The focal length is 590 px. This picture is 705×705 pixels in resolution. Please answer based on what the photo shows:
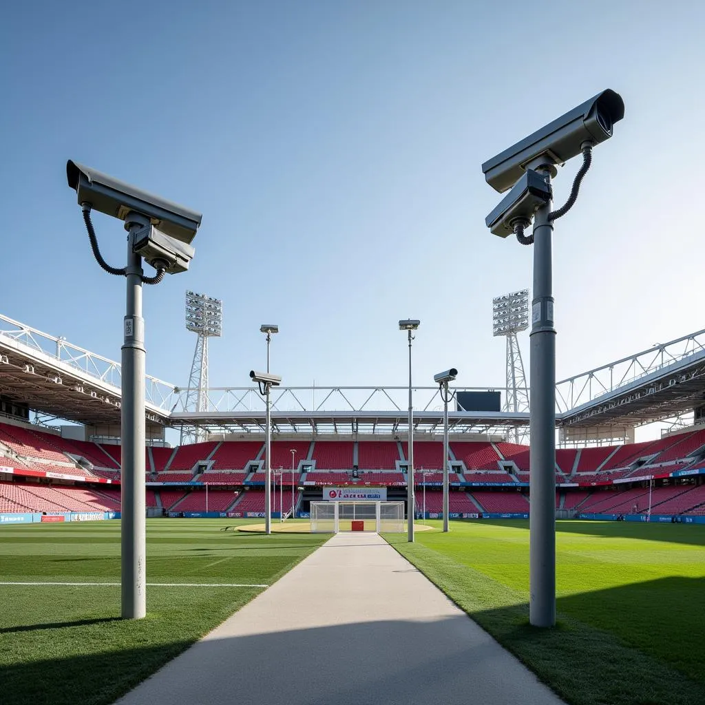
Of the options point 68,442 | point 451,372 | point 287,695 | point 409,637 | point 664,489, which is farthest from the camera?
point 68,442

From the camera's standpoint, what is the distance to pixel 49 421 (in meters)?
66.5

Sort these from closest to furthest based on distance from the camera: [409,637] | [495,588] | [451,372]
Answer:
1. [409,637]
2. [495,588]
3. [451,372]

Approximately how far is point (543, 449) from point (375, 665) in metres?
3.36

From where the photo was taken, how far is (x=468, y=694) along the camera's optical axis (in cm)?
526

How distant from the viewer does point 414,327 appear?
2762 cm

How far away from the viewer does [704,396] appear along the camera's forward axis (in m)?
52.8

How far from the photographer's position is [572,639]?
718cm

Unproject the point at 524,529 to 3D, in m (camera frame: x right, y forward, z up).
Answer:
(10.85, 37.19, -11.15)

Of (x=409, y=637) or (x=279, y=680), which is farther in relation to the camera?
(x=409, y=637)

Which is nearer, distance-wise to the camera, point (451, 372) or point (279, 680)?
point (279, 680)

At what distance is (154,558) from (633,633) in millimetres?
14302

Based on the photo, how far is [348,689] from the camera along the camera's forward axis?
536 cm

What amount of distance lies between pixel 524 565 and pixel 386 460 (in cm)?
5338

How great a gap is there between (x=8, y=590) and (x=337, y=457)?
58692 millimetres

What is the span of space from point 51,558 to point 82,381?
34889mm

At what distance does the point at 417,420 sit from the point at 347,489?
22195 mm

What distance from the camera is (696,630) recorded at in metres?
8.07

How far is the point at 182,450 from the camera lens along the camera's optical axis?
2886 inches

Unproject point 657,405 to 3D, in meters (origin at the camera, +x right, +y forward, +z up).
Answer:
(29.70, 57.28, -5.19)

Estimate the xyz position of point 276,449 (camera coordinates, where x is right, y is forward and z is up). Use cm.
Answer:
(-929, 7188, -1189)

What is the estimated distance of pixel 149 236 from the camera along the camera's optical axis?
838 centimetres

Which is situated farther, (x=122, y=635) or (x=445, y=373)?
(x=445, y=373)
